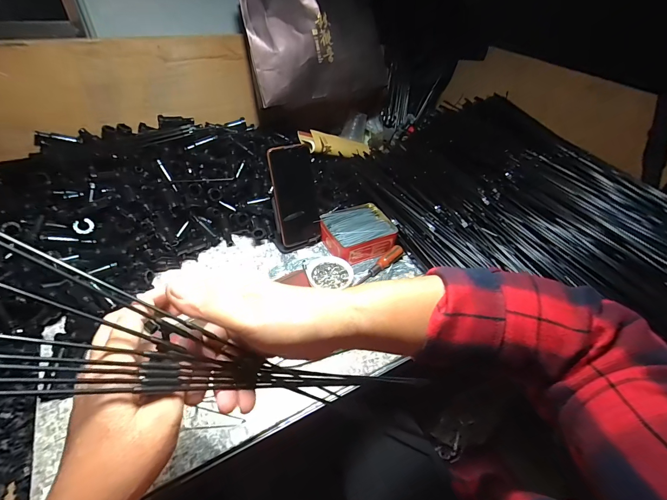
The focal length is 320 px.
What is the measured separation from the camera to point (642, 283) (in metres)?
0.43

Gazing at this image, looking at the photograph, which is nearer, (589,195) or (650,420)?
(650,420)

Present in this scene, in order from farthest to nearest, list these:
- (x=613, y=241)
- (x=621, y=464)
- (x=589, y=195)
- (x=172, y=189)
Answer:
(x=172, y=189), (x=589, y=195), (x=613, y=241), (x=621, y=464)

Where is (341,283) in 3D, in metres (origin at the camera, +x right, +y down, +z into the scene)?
(0.014, 0.054, 0.527)

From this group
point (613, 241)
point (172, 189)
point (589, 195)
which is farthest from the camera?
point (172, 189)

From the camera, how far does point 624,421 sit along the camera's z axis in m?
0.20

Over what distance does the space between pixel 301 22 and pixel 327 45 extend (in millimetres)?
61

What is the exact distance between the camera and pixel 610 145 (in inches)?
22.65

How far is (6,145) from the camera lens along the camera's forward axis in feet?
1.88

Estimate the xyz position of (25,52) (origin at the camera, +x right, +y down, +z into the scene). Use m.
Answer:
(-0.487, -0.312, 0.511)

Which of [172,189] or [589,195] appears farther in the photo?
[172,189]

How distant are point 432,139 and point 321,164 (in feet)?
0.81

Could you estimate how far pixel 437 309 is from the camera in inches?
9.30

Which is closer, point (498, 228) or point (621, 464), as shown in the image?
point (621, 464)

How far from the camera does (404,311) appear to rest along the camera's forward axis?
23.2 cm

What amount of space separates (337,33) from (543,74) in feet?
1.49

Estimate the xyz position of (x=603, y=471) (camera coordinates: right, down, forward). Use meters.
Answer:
(0.169, 0.139, 0.202)

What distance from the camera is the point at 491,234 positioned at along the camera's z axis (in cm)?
54.0

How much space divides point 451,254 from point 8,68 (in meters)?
0.77

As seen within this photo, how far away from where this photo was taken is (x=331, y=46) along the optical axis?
24.93 inches

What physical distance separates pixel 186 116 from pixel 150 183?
7.60 inches

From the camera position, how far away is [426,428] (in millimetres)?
913

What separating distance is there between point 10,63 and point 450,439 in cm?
123.2
